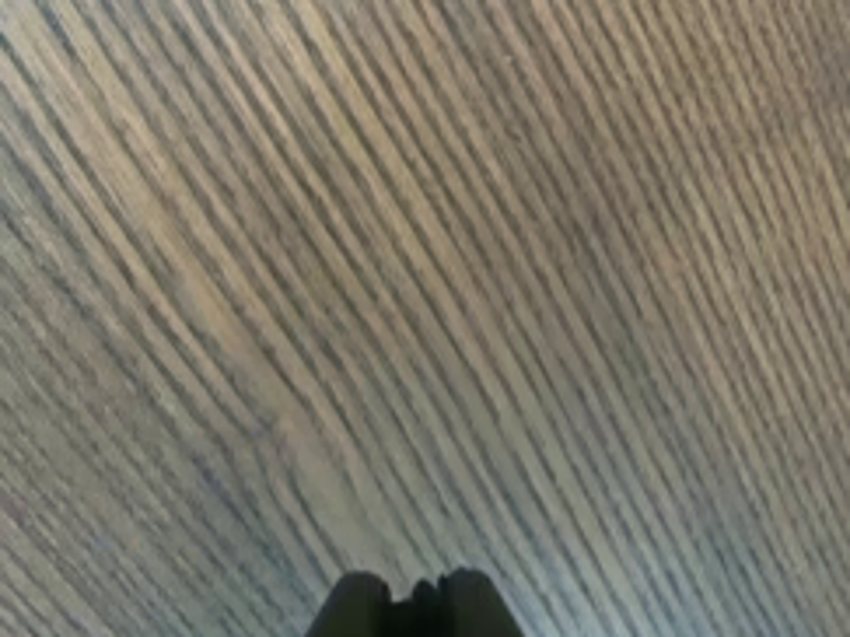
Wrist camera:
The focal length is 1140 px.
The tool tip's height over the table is 2.0 inches.
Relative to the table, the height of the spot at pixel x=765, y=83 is 0.0 inches.
